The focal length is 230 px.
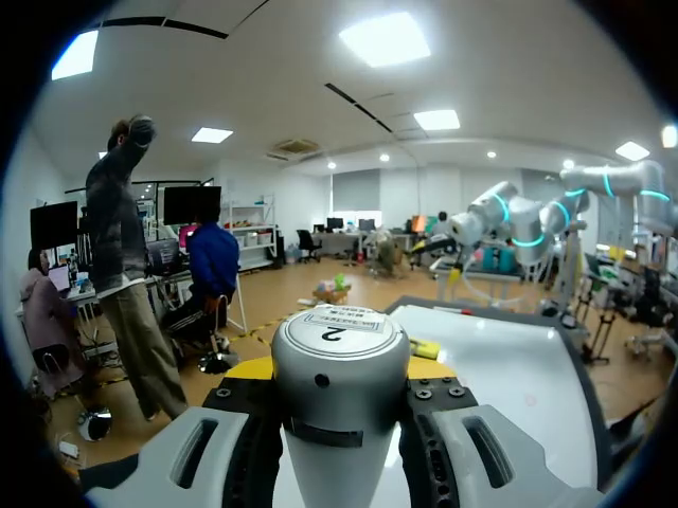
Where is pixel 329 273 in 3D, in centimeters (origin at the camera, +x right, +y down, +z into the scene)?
(-29.3, 22.9, 453.7)

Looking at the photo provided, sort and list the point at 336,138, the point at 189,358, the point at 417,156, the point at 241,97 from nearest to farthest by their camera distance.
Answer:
the point at 189,358, the point at 241,97, the point at 336,138, the point at 417,156

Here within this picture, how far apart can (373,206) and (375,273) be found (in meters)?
1.877

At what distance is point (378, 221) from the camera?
539.7 centimetres

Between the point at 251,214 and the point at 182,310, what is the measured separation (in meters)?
3.882

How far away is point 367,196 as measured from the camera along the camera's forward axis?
5.458m

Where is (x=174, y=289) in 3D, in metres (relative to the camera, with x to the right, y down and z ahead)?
(-2.391, 0.382, 2.478)

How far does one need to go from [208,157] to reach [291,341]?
204.60 inches

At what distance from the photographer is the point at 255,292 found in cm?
333.1

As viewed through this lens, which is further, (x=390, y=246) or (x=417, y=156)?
(x=417, y=156)

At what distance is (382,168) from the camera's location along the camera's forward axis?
5.136 m

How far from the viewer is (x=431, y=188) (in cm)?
462.0

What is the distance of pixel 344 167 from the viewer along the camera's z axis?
17.583 ft

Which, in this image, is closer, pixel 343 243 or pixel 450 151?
pixel 450 151

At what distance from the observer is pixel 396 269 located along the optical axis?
13.694ft

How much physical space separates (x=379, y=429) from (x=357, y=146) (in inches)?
184.75

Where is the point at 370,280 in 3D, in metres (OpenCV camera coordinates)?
(0.459, 0.335, 3.988)

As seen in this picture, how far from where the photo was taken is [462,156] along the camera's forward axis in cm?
380.5

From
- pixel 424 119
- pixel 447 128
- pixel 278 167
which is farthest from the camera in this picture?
pixel 278 167

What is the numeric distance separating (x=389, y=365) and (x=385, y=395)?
12 mm

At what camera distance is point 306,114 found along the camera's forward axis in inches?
103.93

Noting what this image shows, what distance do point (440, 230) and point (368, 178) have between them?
95.34 inches

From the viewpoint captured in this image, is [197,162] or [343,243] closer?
[197,162]
